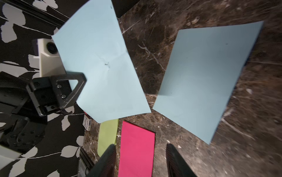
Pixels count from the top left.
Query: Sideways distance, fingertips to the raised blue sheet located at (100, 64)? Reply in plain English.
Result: Close to 6 centimetres to the left.
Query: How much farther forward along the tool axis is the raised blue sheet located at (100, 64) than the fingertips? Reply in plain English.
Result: The raised blue sheet located at (100, 64) is 9 centimetres ahead.
